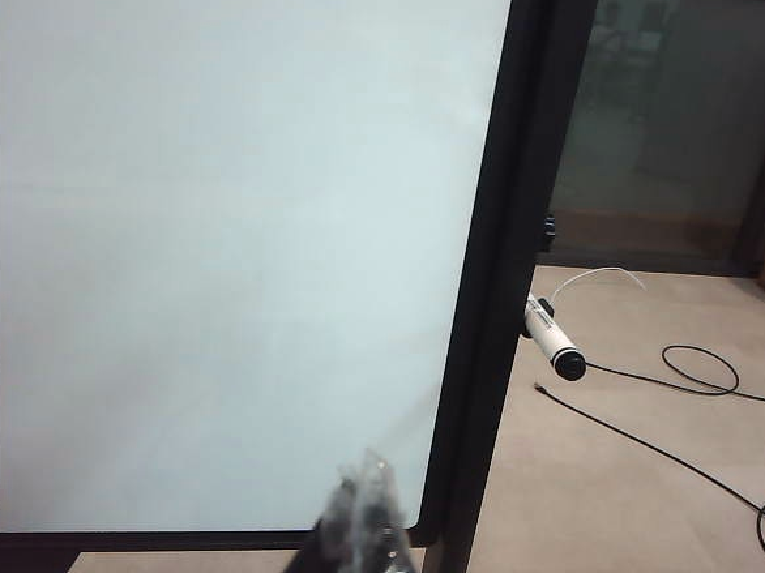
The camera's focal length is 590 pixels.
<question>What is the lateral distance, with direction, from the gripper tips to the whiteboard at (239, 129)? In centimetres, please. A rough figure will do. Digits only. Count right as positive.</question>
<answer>-8</answer>
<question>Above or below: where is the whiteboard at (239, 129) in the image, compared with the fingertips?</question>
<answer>above</answer>
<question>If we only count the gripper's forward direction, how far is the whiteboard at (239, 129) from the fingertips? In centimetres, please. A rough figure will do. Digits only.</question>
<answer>21</answer>
